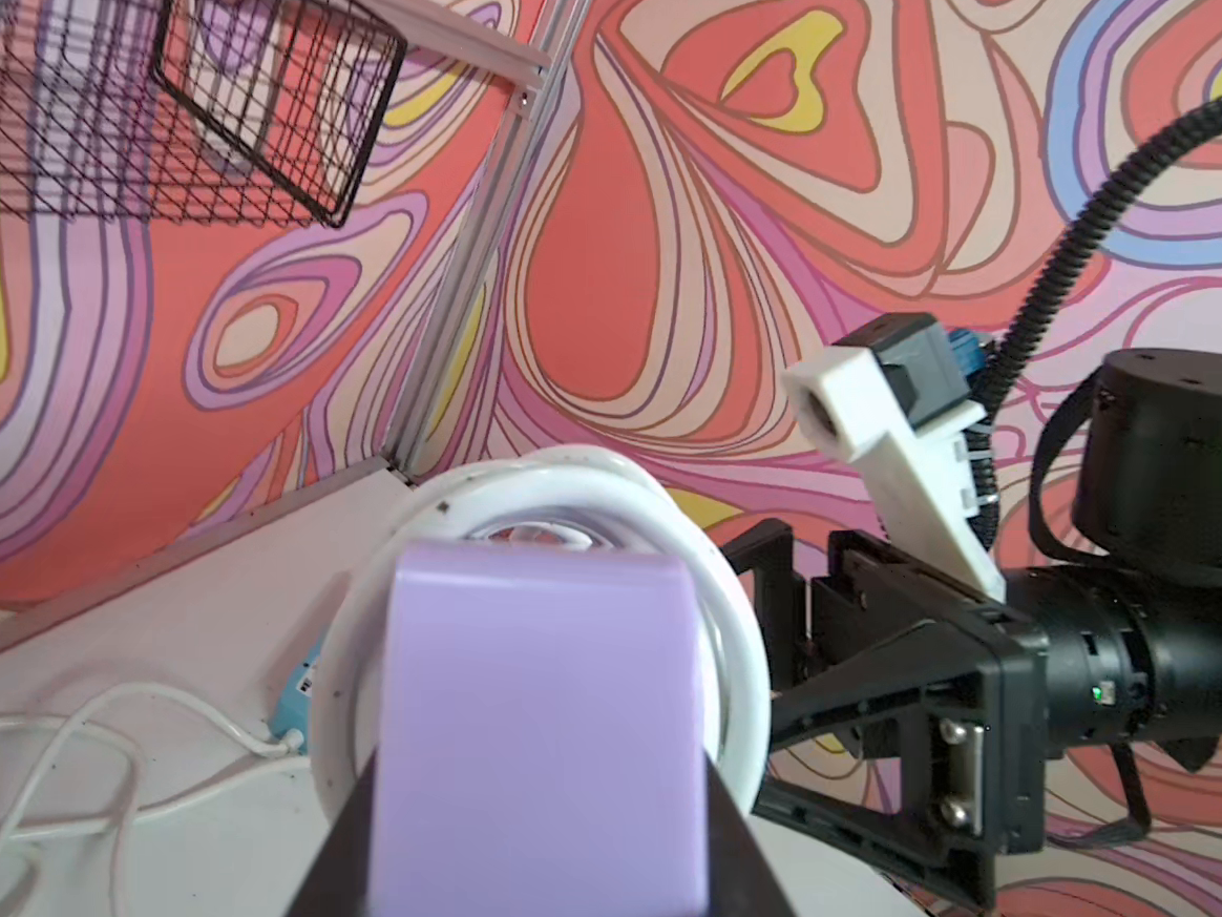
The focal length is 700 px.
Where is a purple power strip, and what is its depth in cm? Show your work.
Position in the image: (539, 871)
Opposite edges: (376, 776), (704, 776)
Size in pixels = 704 − 376 = 328 px
True size ≈ 3.4 cm
Distance from the camera = focal length × true size ÷ size in pixels = 700 × 3.4 ÷ 328 = 7.3 cm
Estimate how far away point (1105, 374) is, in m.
0.245
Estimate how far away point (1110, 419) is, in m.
0.240
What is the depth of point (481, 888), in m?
0.067
